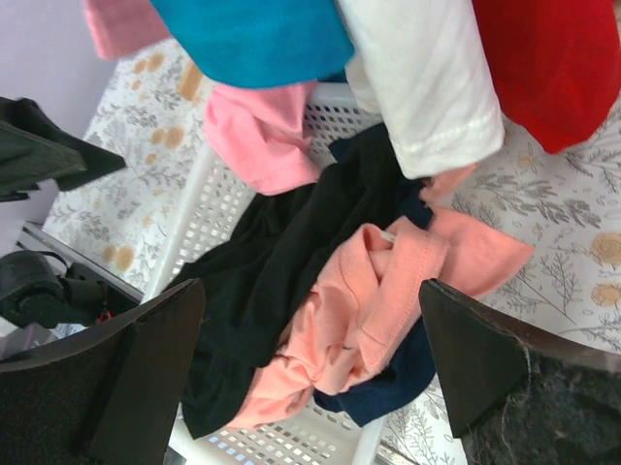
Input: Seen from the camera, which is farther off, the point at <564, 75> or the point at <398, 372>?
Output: point at <398, 372>
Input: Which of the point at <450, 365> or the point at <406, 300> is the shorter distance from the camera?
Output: point at <450, 365>
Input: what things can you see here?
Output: colorful fabrics, a laundry basket, black robot parts
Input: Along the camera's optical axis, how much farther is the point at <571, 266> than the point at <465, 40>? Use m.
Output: 0.194
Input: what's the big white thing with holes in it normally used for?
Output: it's normally used for holding and carrying laundry.
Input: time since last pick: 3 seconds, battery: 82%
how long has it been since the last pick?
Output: it's been 3 seconds since the last pick.
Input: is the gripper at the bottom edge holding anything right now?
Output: nothing, its jaws are open
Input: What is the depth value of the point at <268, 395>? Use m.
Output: 0.291
